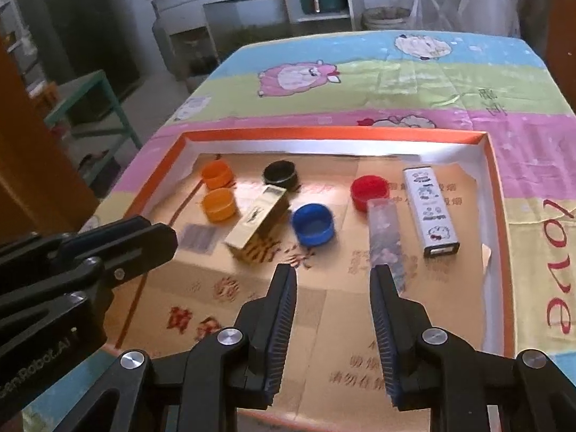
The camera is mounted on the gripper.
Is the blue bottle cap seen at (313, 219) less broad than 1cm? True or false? False.
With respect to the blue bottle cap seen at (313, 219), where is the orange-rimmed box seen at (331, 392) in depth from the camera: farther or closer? Closer.
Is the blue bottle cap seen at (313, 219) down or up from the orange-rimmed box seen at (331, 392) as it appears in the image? Up.
